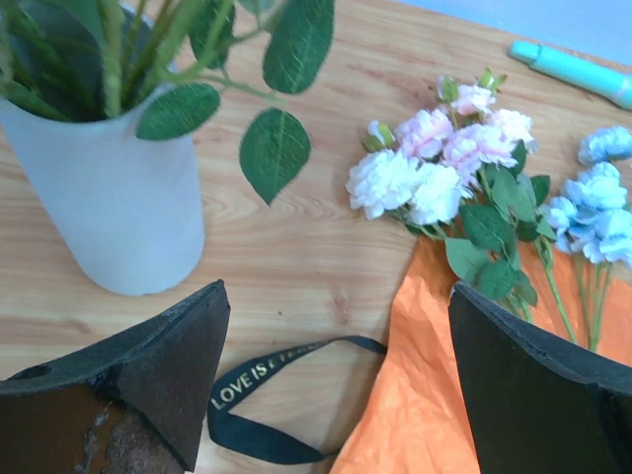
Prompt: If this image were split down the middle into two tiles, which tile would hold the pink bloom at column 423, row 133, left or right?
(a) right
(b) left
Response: a

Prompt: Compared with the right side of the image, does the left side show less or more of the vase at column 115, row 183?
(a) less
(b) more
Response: b

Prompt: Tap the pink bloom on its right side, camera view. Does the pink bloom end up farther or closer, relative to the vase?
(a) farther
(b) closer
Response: b

